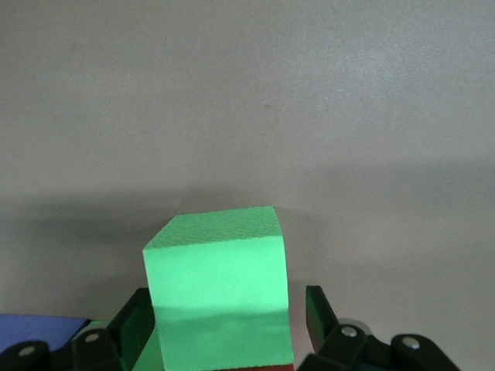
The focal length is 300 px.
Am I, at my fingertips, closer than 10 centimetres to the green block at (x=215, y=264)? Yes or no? Yes.
